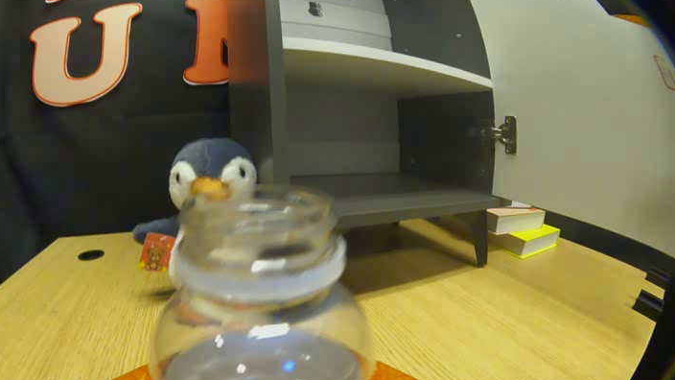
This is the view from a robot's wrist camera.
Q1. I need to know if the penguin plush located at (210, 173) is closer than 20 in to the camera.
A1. Yes.

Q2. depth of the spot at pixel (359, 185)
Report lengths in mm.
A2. Approximately 502 mm.

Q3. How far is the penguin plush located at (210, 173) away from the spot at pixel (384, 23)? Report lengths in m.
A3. The distance is about 0.612 m.

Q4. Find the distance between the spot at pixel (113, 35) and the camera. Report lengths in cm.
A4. Maybe 50.7 cm.

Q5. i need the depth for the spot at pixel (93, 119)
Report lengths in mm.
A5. It's roughly 528 mm from the lens.

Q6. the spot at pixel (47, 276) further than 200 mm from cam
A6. Yes.

